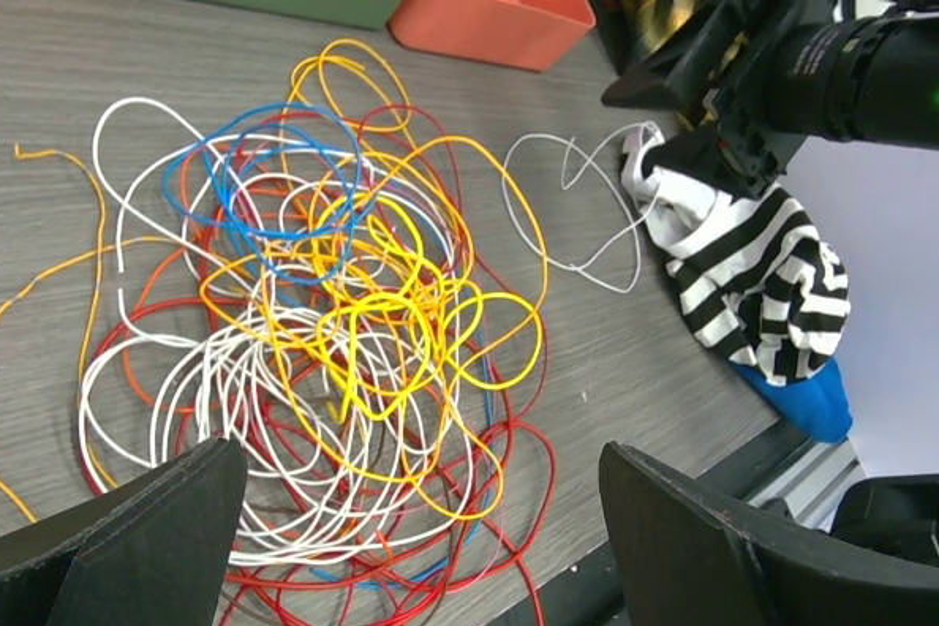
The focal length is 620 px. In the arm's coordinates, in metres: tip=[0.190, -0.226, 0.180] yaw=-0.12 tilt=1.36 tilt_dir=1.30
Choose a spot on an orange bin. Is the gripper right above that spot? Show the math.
Orange bin: pixel (508, 32)
Where the gripper would land: (211, 554)
Offset right in the image: about 0.154 m
Offset up in the image: about 0.403 m
Image right, in the arm's axes = (cos(yaw), sin(yaw)) = (cos(-0.12), sin(-0.12)) = (0.993, -0.120)
Image up, in the arm's axes = (-sin(yaw), cos(yaw)) = (0.120, 0.993)
Move = offset right * image right + offset up * image up = 0.154 * (0.993, -0.120) + 0.403 * (0.120, 0.993) = (0.201, 0.382) m
Goal = tip + move = (0.190, -0.226) + (0.201, 0.382) = (0.391, 0.156) m
Distance to move = sqrt(0.201^2 + 0.382^2) = 0.432 m
Lined up (within 0.02 m)? 0.432 >= 0.02, so no
